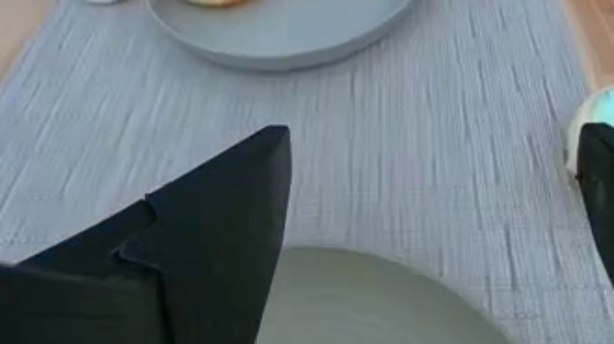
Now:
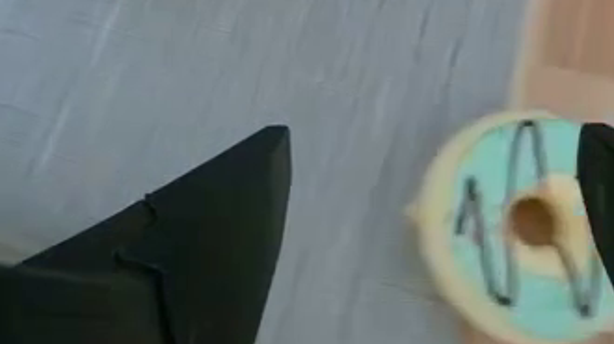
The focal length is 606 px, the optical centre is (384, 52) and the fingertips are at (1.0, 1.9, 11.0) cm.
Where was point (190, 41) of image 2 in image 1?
[361, 118]
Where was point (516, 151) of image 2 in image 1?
out of view
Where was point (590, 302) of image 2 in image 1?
out of view
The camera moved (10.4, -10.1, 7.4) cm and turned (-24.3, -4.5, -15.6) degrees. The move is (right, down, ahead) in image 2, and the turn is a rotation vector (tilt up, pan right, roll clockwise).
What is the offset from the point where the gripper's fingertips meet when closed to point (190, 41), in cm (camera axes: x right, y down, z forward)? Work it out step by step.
In image 1: (361, 118)
Lens distortion: small
Without the rotation = (361, 118) rotated by (24.3, 4.5, 15.6) degrees = (428, -145)
Disparity in x = 428 - 190 = 238 px
Pixels from centre = 428 - 384 = 44 px
Depth = (focal length × move right - pixels from centre × move ahead) / disparity = (606 × 10.4 - 44 × 7.4) / 238 = (6302.4 - 325.6) / 238 = 5976.8 / 238 = 25.1 cm
Right of the camera = (x - centre x) × depth / focal length = (190 - 384) × 25.1 / 606 = -8.0 cm
Down from the camera = (y - centre y) × depth / focal length = (41 - 52) × 25.1 / 606 = -0.5 cm
Offset = (right, down, depth) - fingertips = (-8.0, -0.5, 25.1) - (1.0, 1.9, 11.0) = (-9.0, -2.4, 14.1) cm
Would closing now pinch that exact spot? no
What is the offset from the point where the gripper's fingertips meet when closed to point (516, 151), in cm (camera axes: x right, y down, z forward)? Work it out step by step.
In image 1: out of view, so can't triangulate
Estimated depth ≈ 21.4 cm
Right of the camera = (x - centre x) × depth / focal length = (516 - 384) × 21.4 / 606 = 4.7 cm
Down from the camera = (y - centre y) × depth / focal length = (151 - 52) × 21.4 / 606 = 3.5 cm
Offset = (right, down, depth) - fingertips = (4.7, 3.5, 21.4) - (1.0, 1.9, 11.0) = (3.7, 1.6, 10.4) cm
Would closing now pinch that exact spot? no
